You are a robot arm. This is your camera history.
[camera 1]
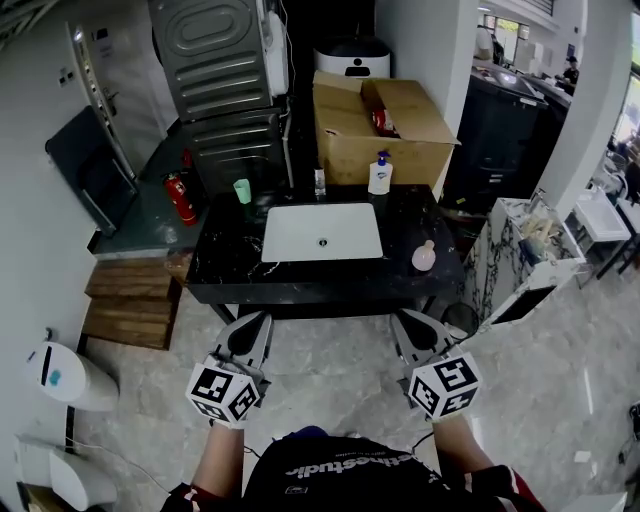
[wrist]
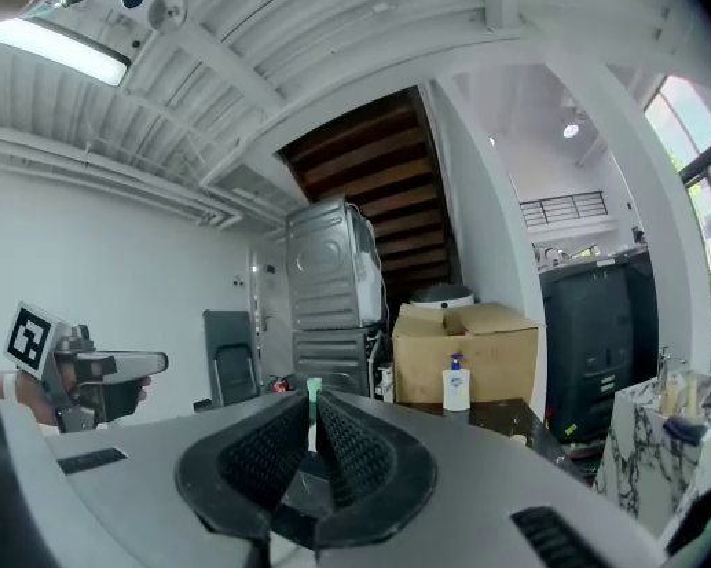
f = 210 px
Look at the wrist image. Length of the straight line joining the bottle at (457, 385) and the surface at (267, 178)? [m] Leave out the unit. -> 2.17
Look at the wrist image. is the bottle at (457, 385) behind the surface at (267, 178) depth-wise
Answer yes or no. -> no
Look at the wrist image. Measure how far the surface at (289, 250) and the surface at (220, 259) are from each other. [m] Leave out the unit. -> 1.58
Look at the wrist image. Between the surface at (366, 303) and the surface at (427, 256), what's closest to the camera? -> surface at (366, 303)
